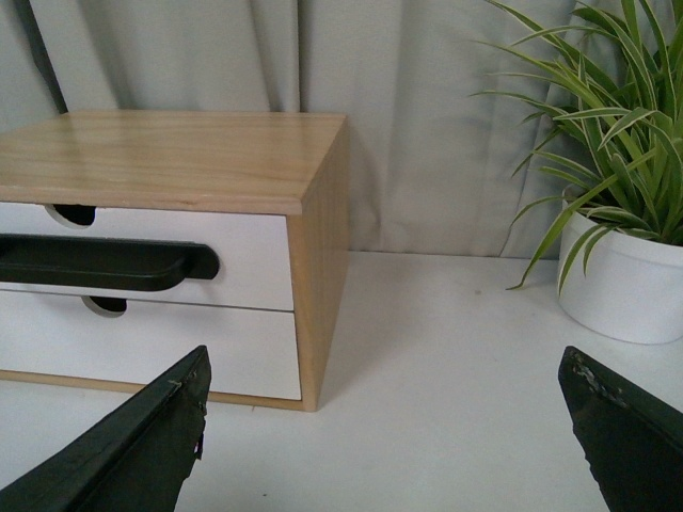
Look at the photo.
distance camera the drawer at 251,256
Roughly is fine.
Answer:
about 30 cm
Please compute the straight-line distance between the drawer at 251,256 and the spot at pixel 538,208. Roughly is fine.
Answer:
about 42 cm
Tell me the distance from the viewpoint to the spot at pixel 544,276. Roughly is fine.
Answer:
about 57 cm
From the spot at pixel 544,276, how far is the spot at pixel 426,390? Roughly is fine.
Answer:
about 27 cm
